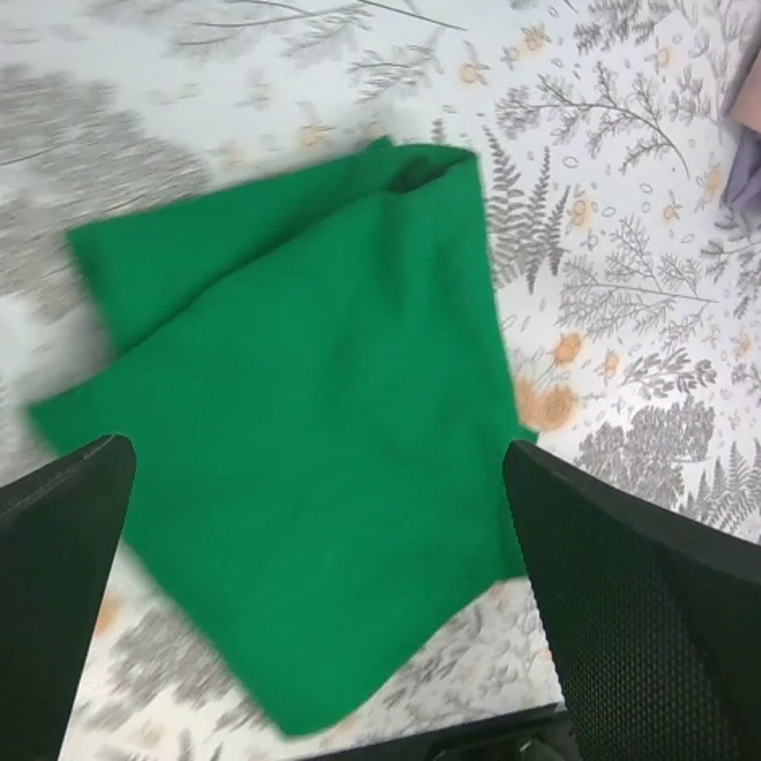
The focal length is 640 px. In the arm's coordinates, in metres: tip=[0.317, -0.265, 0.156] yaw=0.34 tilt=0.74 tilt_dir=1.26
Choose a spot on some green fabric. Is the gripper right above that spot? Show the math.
Green fabric: pixel (308, 387)
Where the gripper would land: (173, 346)
Error right in the picture ≈ 0.059 m
Error up in the picture ≈ -0.027 m
Picture right, in the arm's axes = (cos(yaw), sin(yaw)) = (cos(0.34), sin(0.34)) = (0.943, 0.333)
Picture up, in the arm's axes = (-sin(yaw), cos(yaw)) = (-0.333, 0.943)
Move = error right × picture right + error up × picture up = 0.059 × (0.943, 0.333) + (-0.027) × (-0.333, 0.943) = (0.065, -0.006) m
New position = tip + move = (0.317, -0.265) + (0.065, -0.006) = (0.382, -0.271) m
Length of the move = √(0.065² + (-0.006)²) = 0.065 m
Lined up (within 0.02 m)? 0.065 ≥ 0.02, so no
